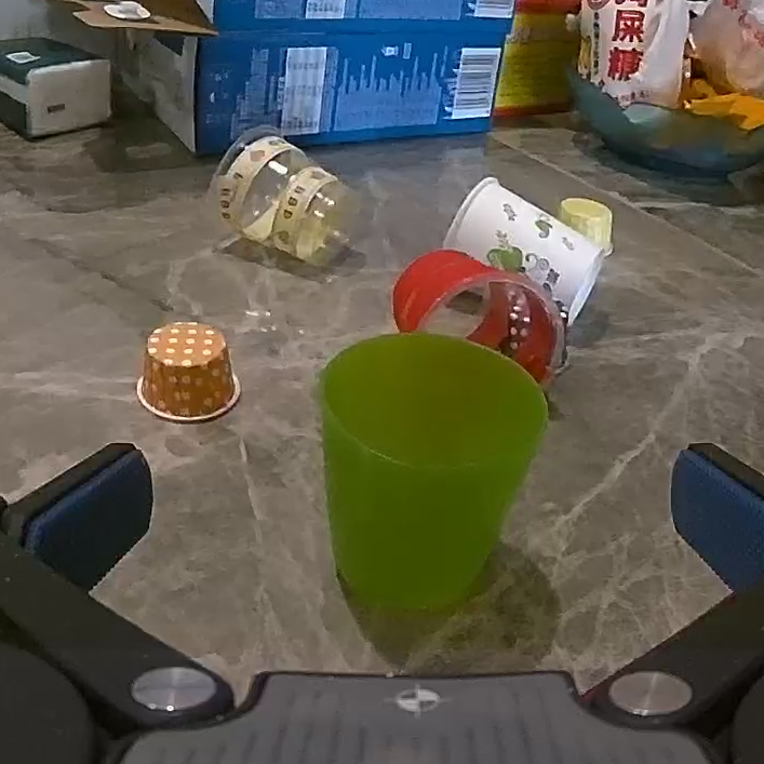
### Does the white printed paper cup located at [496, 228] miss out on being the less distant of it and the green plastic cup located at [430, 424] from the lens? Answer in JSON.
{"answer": "yes"}

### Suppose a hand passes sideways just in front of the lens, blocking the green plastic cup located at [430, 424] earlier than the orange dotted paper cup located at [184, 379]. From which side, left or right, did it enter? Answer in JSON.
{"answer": "right"}

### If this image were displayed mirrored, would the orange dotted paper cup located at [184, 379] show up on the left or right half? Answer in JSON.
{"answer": "right"}

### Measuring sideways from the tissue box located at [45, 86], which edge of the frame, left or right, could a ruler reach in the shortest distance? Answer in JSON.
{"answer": "left"}

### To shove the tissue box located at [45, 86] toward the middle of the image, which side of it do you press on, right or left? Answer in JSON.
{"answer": "left"}

